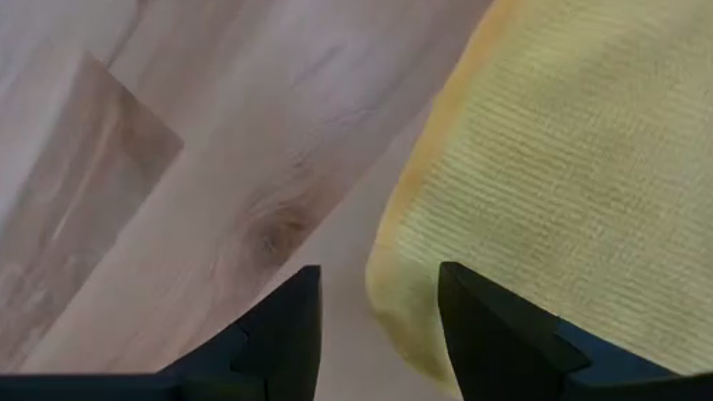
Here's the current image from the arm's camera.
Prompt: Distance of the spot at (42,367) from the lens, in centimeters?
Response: 14.7 cm

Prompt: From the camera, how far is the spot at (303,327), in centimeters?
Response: 7.8 cm

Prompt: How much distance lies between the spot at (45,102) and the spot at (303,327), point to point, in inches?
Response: 4.5 in

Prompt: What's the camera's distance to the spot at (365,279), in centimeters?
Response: 12.4 cm

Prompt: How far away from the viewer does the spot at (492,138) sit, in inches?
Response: 4.5 in

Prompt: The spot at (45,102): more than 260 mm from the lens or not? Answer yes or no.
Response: no

